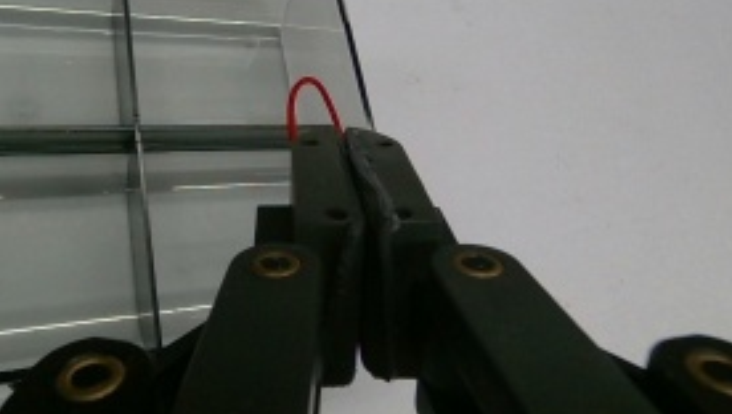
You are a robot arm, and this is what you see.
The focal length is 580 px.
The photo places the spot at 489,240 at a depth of twenty-three centimetres.
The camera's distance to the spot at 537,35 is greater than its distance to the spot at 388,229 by twenty centimetres.
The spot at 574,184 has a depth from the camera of twenty-six centimetres.
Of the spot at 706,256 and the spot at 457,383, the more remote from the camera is the spot at 706,256.
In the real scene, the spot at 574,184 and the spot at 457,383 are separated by twenty centimetres, point to point.
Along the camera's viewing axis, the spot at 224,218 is eighteen centimetres out.
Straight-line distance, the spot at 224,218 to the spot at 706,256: twenty-two centimetres.
